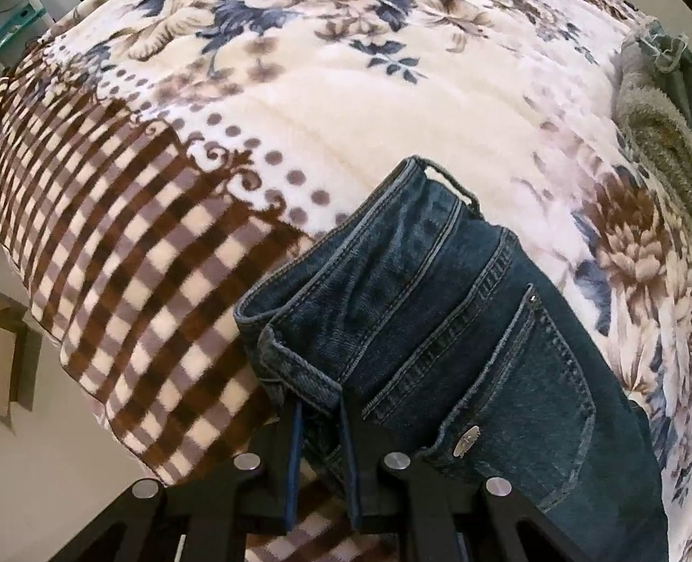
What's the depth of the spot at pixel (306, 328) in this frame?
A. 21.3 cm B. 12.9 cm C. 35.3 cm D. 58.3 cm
B

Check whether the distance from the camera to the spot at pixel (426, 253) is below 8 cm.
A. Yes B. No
B

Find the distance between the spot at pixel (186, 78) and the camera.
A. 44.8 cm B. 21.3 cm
B

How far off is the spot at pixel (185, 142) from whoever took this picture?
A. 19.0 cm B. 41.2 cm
A

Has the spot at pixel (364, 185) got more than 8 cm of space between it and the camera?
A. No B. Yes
B

